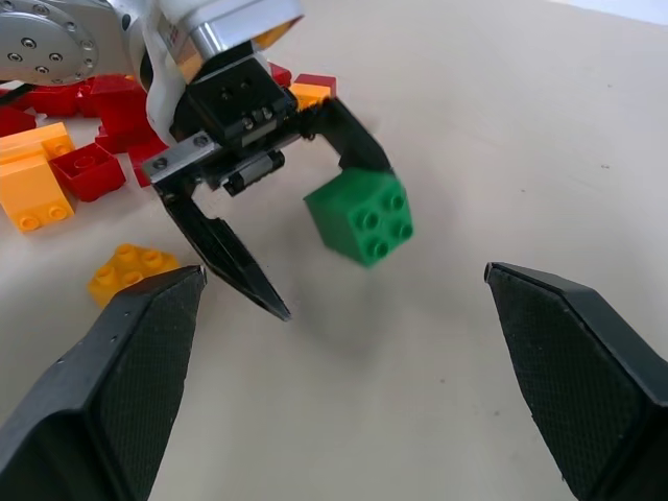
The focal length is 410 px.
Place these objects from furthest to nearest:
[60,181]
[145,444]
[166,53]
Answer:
[60,181], [166,53], [145,444]

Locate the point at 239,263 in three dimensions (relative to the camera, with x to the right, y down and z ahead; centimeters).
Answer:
(-3.7, 0.6, 17.3)

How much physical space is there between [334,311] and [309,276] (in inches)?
0.98

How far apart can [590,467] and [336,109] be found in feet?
0.572

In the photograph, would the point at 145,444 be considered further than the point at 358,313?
No

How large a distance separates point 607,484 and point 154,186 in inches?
6.48

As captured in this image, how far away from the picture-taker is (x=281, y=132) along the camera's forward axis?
0.649ft

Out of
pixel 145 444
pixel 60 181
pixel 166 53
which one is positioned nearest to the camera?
pixel 145 444

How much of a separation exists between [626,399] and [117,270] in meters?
0.197

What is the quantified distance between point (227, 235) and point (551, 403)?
13.6 cm

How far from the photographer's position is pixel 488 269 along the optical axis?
10.5 centimetres

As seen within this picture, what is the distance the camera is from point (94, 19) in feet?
0.640

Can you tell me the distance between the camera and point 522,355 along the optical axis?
0.086 meters

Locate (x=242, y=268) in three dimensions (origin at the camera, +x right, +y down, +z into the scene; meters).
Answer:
(-0.035, 0.008, 0.172)

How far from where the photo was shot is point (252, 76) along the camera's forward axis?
0.174m

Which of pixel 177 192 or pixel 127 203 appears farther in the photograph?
pixel 127 203

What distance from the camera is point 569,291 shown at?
0.075m

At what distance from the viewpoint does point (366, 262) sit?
0.618ft

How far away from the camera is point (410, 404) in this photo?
6.61 inches

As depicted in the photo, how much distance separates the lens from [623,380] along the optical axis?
59 mm

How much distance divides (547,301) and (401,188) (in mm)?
118

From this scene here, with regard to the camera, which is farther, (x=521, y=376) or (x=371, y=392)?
(x=371, y=392)

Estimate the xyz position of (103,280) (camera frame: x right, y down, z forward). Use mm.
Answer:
(-103, 14, 189)
